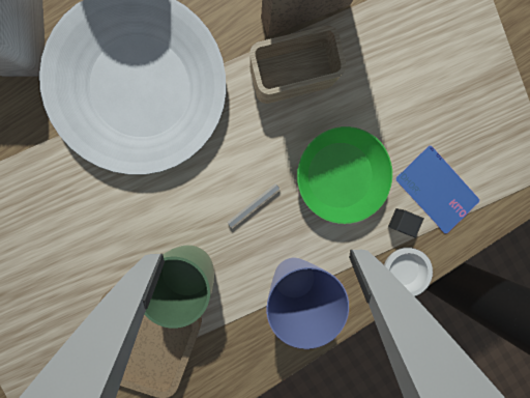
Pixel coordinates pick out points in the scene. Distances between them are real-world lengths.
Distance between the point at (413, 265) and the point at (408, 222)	5.9 cm
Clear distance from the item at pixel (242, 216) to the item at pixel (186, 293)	3.7 cm
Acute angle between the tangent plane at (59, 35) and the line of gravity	67°
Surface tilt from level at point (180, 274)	0°
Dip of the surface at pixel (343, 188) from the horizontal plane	0°
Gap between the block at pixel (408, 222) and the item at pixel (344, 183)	2.4 cm
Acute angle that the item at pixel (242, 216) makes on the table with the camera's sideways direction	39°
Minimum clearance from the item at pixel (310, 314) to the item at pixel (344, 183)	4.6 cm
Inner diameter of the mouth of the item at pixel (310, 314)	6.7 cm
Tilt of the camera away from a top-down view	5°
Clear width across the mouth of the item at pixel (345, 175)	9.5 cm
